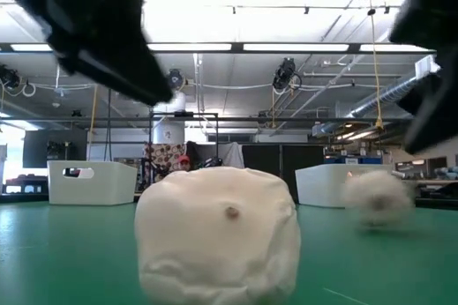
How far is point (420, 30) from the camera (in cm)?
24.9
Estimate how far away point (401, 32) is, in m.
0.259
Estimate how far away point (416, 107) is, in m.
0.316
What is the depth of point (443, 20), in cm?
23.1
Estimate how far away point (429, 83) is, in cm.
24.7
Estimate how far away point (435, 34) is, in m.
0.247
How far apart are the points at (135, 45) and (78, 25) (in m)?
0.061
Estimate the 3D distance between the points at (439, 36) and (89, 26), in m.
0.283
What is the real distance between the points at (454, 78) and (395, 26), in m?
0.074
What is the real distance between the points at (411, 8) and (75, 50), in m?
0.283
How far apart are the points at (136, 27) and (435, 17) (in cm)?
23.6
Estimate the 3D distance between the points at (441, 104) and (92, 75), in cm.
28.5
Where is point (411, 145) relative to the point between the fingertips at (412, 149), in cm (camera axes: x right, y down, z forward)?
-0.4, -0.3, -0.5
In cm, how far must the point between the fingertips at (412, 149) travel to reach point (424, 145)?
0.9
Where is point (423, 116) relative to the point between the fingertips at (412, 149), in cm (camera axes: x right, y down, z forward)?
1.4, -2.7, 0.7
